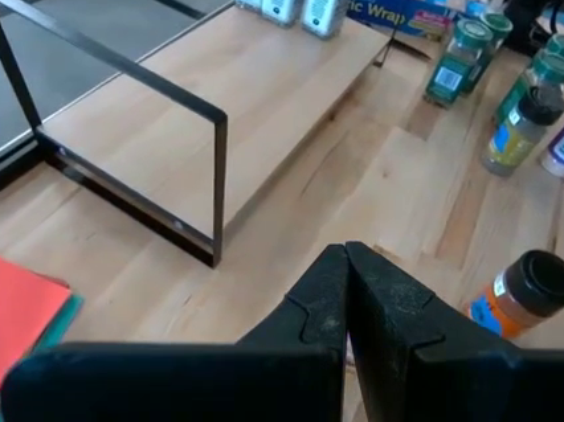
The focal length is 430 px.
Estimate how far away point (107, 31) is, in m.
1.856
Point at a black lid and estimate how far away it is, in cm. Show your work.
Pixel: (543, 287)
Edges: (520, 304), (563, 262)
Apparent size = sqrt((563 - 520)**2 + (304 - 262)**2) = 60 px
Physical size ~ 4.4 cm
Distance from the camera = focal length * physical size / apparent size = 430 * 4.4 / 60 = 31.5 cm
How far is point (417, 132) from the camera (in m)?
0.541
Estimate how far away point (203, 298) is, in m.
0.357
